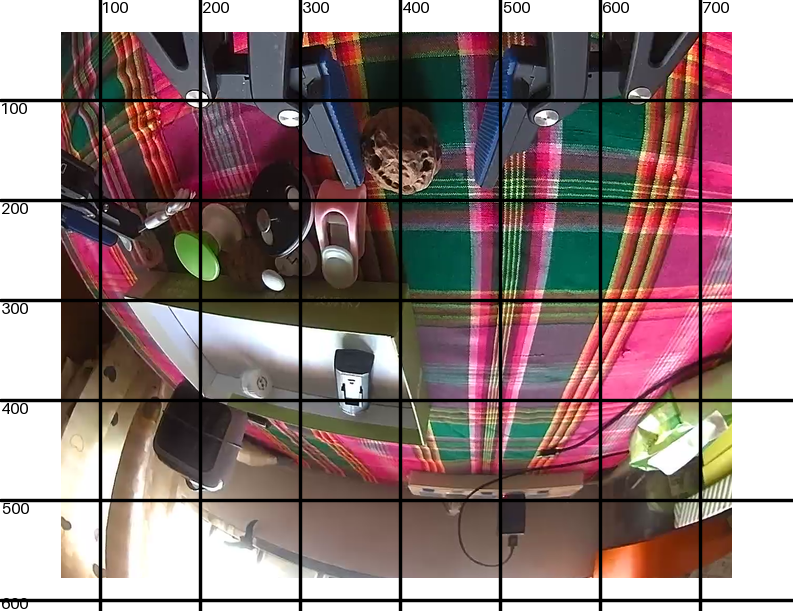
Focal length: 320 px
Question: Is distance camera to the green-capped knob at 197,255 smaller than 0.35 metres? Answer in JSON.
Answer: {"estimate": true}

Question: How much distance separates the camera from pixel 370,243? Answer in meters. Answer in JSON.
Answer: {"estimate_m": 0.158}

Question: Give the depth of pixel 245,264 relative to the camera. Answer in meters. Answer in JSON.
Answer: {"estimate_m": 0.162}

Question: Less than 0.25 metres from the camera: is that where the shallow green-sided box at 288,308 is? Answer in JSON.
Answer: {"estimate": true}

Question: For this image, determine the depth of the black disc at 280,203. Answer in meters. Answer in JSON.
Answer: {"estimate_m": 0.130}

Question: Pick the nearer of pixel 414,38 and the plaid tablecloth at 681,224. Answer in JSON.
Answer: {"estimate": "pixel 414,38"}

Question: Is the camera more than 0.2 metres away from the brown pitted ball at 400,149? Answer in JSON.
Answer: {"estimate": false}

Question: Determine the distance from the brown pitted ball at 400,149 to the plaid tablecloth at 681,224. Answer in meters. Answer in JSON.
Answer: {"estimate_m": 0.141}

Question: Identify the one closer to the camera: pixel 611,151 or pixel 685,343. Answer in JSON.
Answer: {"estimate": "pixel 611,151"}

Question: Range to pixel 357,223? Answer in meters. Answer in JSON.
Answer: {"estimate_m": 0.128}

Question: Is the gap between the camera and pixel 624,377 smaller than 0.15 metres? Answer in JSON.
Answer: {"estimate": false}

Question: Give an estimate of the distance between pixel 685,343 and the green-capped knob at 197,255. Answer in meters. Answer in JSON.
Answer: {"estimate_m": 0.319}

